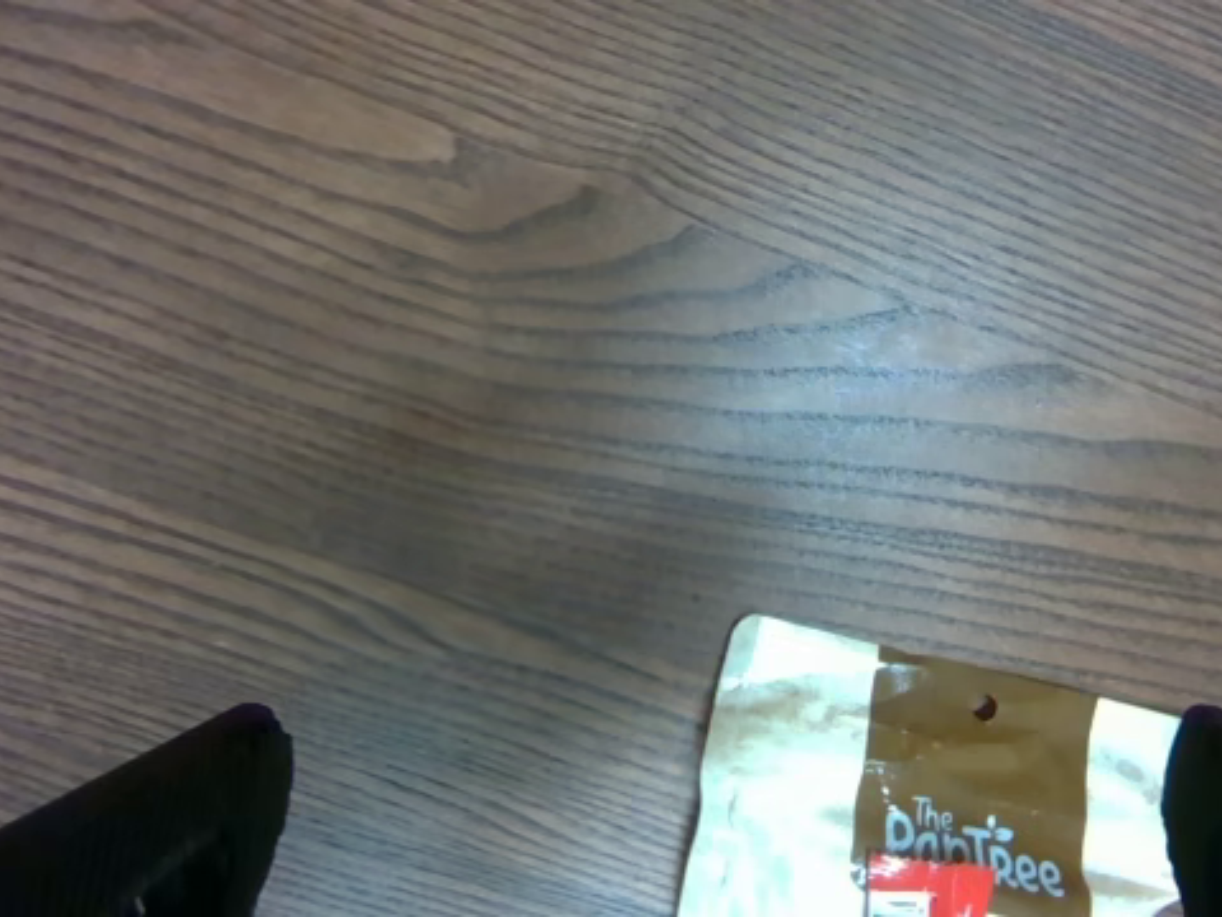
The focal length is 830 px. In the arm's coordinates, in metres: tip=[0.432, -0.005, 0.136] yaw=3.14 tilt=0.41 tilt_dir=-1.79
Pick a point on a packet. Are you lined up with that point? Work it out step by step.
Packet: at (892, 752)
Going straight down, the gripper lands at: (667, 547)
Gap right in the picture ≈ 0.067 m
Gap up in the picture ≈ -0.062 m
Picture right, in the arm's axes = (cos(yaw), sin(yaw)) = (cos(3.14), sin(3.14)) = (-1.000, 0.002)
Picture up, in the arm's axes = (-sin(yaw), cos(yaw)) = (-0.002, -1.000)
Move = gap right × picture right + gap up × picture up = 0.067 × (-1.000, 0.002) + (-0.062) × (-0.002, -1.000) = (-0.067, 0.062) m
New position = tip + move = (0.432, -0.005) + (-0.067, 0.062) = (0.365, 0.057) m
Length of the move = √((-0.067)² + 0.062²) = 0.091 m
Lined up (within 0.02 m)? 0.091 ≥ 0.02, so no
